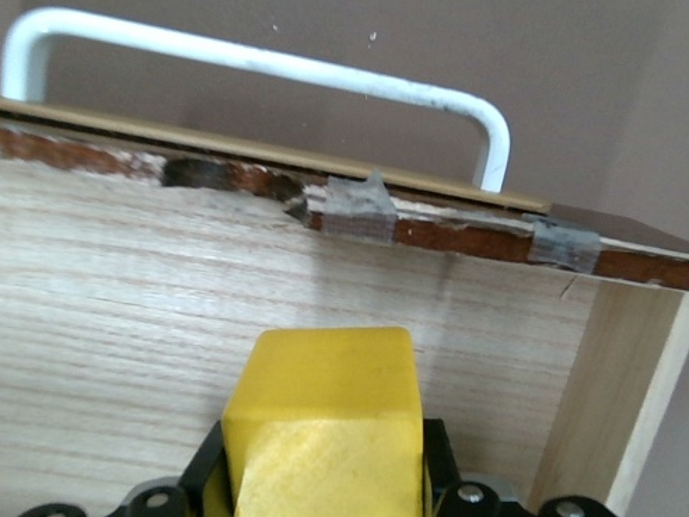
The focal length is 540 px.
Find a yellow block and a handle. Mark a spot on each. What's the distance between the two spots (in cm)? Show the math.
Yellow block: pixel (322, 421), depth ≈ 13.3 cm
Handle: pixel (32, 35), depth ≈ 16.7 cm
Difference across the image ≈ 14.3 cm
Depth difference = 16.7 - 13.3 = 3.4 cm
Straight-line distance = sqrt(difference across the image^2 + depth difference^2) = sqrt(14.3^2 + 3.4^2) = 14.7 cm
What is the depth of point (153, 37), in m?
0.17
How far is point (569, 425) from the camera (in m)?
0.24
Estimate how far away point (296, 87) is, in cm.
31.7
